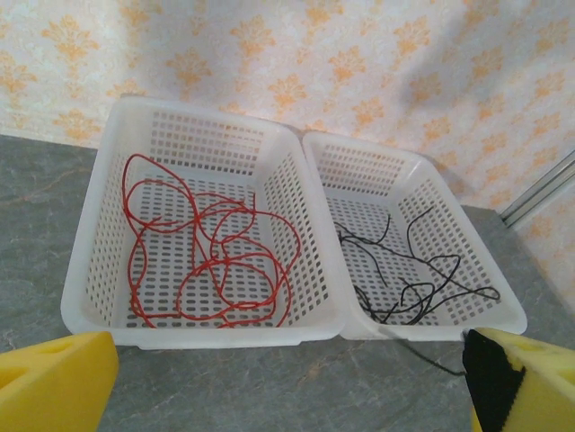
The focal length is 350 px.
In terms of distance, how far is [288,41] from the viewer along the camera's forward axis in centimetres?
47.0

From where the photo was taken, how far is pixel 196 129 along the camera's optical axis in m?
0.525

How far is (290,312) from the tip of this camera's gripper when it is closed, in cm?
35.0

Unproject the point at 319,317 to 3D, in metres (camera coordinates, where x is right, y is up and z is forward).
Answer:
(0.040, -0.109, 0.385)

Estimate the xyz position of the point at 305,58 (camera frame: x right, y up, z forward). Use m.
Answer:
(0.031, 0.221, 0.492)

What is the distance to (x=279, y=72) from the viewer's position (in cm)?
50.2

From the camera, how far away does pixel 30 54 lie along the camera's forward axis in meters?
0.431

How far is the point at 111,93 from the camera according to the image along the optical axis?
0.483m

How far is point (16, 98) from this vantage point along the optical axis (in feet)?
1.530

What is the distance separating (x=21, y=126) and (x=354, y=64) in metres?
0.483

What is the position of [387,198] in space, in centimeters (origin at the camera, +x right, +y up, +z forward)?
(20.3, 3.6, 68.7)

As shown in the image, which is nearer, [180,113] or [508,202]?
[180,113]

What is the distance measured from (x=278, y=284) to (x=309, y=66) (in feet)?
1.011

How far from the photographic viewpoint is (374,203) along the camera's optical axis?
0.675 m

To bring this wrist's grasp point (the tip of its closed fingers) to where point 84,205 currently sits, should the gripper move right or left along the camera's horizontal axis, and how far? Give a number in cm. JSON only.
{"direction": "left", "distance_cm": 19.5}

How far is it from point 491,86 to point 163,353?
2.051ft

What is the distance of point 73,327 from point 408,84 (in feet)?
1.768

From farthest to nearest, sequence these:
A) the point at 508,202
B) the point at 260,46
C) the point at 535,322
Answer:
the point at 508,202 → the point at 535,322 → the point at 260,46

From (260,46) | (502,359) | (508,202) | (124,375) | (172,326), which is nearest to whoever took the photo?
(502,359)

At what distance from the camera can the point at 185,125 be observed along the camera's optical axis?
0.518 m

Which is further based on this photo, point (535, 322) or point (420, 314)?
point (535, 322)

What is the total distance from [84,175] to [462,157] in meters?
0.663

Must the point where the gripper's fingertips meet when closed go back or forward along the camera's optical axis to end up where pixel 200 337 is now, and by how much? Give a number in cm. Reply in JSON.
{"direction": "forward", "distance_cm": 20.4}

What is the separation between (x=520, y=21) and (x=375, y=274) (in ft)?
1.374

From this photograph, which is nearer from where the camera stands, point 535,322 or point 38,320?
point 38,320

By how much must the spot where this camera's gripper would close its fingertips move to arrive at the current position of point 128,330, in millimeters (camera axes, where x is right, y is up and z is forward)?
(-125, -57, 188)

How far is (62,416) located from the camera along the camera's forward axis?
75 millimetres
